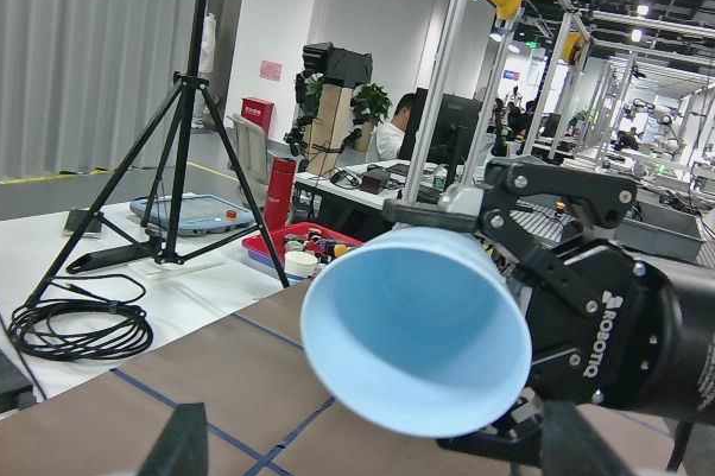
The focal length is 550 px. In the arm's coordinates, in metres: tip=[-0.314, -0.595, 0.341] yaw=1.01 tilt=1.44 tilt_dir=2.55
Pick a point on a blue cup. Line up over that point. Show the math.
Blue cup: pixel (415, 331)
Spot straight below the gripper: below the image
Error right in the image ≈ 0.031 m
Error up in the image ≈ 0.110 m
Image right, in the arm's axes = (cos(yaw), sin(yaw)) = (cos(1.01), sin(1.01)) = (0.532, 0.847)
Image up, in the arm's axes = (-sin(yaw), cos(yaw)) = (-0.847, 0.532)
Move = error right × image right + error up × image up = 0.031 × (0.532, 0.847) + 0.110 × (-0.847, 0.532) = (-0.077, 0.085) m
New position = tip + move = (-0.314, -0.595) + (-0.077, 0.085) = (-0.391, -0.510) m
Distance to move = √((-0.077)² + 0.085²) = 0.115 m
Lined up already (within 0.02 m)? 0.115 ≥ 0.02, so no
